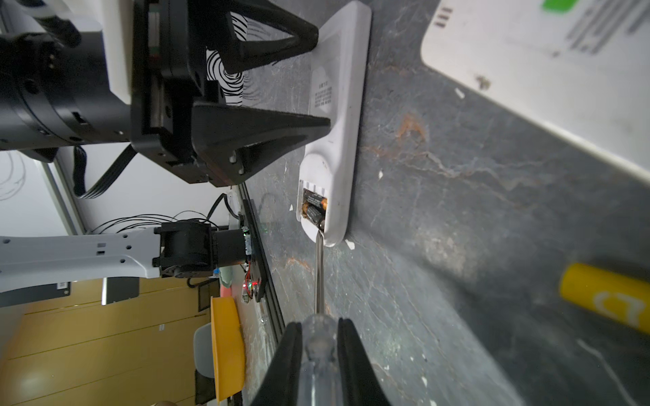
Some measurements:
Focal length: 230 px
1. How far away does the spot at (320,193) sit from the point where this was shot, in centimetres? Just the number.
15.9
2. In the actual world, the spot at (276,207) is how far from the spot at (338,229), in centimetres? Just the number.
17.3
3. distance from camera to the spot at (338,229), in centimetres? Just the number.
15.5
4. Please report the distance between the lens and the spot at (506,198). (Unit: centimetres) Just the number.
7.9
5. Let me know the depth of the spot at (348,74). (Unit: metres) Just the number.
0.133
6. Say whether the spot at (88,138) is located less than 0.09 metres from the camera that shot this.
no
